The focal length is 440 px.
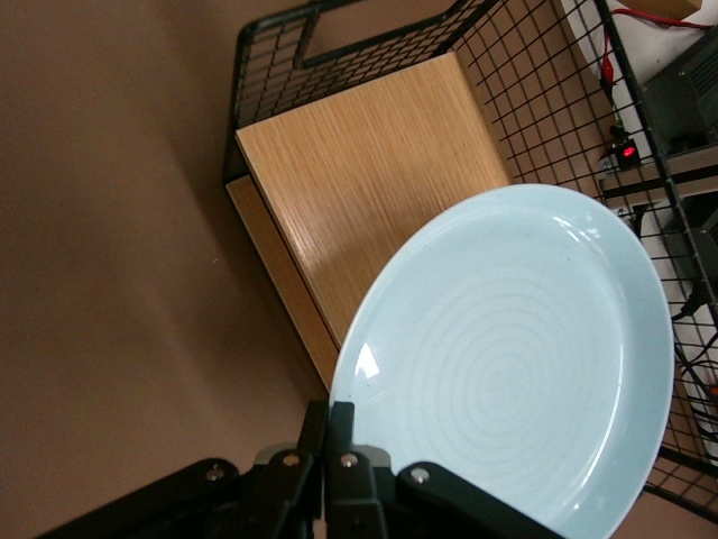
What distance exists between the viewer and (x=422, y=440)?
0.18 meters

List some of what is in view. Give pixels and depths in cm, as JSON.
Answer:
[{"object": "plate", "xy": [511, 348], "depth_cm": 19.1}]

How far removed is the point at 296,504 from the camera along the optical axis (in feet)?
0.32

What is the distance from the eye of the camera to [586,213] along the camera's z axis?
0.18m

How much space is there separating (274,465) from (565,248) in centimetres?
14.7

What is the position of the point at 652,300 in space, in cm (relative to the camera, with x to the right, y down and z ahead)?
(13.5, 1.4, 20.0)

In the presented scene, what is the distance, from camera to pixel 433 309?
0.577 ft

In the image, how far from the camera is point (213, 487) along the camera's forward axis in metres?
0.10

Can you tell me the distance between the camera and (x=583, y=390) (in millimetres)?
208

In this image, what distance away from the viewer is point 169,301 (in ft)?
1.19

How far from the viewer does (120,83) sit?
13.94 inches

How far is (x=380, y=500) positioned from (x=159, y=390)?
311mm

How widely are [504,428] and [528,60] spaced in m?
0.45

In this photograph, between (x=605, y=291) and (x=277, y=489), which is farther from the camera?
(x=605, y=291)

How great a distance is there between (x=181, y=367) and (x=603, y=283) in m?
0.32

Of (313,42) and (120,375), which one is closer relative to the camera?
(120,375)

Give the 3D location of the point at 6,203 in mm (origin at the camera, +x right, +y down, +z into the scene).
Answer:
(-270, -51, 326)

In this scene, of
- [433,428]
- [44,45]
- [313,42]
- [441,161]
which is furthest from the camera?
[313,42]
